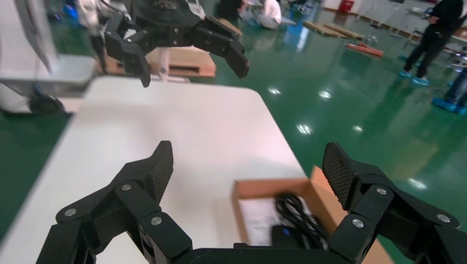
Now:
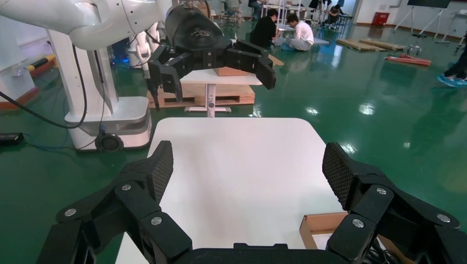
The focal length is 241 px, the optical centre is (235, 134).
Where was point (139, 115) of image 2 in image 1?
[83, 77]
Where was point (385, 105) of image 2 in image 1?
[341, 90]
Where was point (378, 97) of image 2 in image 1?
[336, 81]
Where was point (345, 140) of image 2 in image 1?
[302, 121]
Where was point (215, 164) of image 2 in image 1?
[153, 128]
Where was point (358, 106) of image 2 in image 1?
[318, 89]
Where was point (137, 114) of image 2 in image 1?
[81, 76]
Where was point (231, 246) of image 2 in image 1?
hidden
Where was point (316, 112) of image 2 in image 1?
[278, 92]
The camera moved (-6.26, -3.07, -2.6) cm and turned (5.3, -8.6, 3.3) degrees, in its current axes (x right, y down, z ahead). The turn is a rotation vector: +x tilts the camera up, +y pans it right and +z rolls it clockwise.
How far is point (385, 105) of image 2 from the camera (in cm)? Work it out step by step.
Match in image 1: (341, 90)
Lens distortion: small
With the camera's turn undone = (341, 90) rotated by (-5.3, 8.6, -3.3) degrees = (383, 103)
Parallax in x = 383 − 385 = -2 px, too small to triangulate
Estimated depth ≈ 272.0 cm
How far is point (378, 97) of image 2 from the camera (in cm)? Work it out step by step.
Match in image 1: (336, 81)
Lens distortion: small
With the camera's turn undone = (336, 81) rotated by (-5.3, 8.6, -3.3) degrees = (377, 94)
Parallax in y = 94 − 97 = -3 px, too small to triangulate
Estimated depth ≈ 289.7 cm
